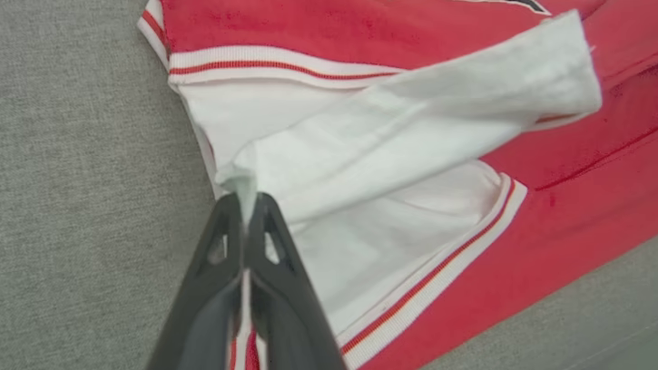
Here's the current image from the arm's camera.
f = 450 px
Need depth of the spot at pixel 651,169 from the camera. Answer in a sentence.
It's 29.4cm away.
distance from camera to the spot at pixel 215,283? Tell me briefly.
Depth: 7.6cm.
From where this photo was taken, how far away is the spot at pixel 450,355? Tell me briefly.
Roughly 22.9cm.
